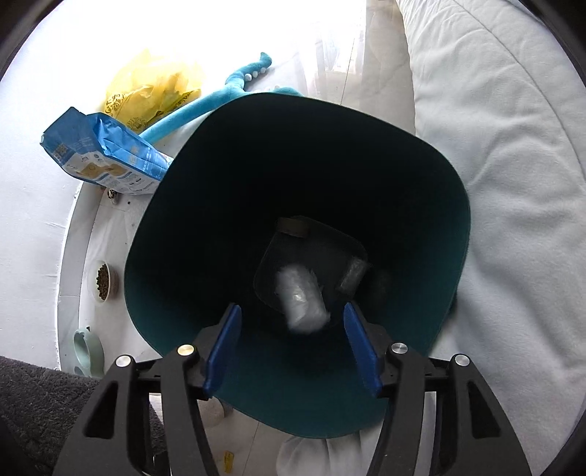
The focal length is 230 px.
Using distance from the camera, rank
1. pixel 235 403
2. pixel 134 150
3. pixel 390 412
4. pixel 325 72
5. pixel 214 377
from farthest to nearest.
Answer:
pixel 325 72 > pixel 134 150 > pixel 235 403 > pixel 214 377 > pixel 390 412

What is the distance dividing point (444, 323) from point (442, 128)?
0.162 m

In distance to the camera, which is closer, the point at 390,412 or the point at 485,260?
the point at 390,412

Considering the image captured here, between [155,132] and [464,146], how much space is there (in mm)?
642

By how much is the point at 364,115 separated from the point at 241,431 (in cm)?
56.4

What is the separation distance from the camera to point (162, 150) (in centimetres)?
51.9

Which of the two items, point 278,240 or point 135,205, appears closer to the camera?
point 278,240

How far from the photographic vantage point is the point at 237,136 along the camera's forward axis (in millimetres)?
180

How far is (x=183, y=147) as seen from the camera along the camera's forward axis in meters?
0.154

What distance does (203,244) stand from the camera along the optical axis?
23.6 cm

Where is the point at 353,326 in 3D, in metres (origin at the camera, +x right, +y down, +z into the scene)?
(0.029, 0.038, 0.100)

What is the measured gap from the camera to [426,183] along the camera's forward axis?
0.143 meters

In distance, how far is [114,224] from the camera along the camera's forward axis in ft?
1.651

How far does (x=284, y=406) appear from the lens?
0.131 m

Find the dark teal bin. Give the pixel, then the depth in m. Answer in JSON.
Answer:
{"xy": [451, 264], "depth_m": 0.121}

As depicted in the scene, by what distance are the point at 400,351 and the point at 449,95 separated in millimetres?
209

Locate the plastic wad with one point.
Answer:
(300, 297)

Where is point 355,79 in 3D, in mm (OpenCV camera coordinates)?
(172, -460, 475)

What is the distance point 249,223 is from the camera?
12.50 inches
